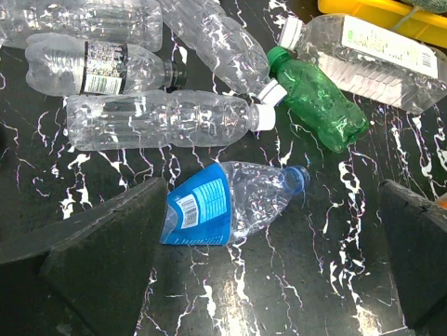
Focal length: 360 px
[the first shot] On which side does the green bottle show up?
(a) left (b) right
(b)

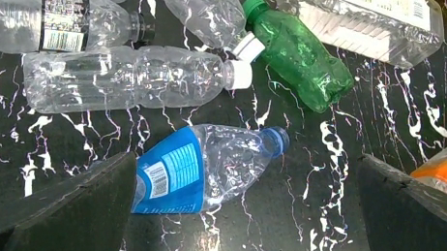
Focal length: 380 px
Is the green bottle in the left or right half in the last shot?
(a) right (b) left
(a)

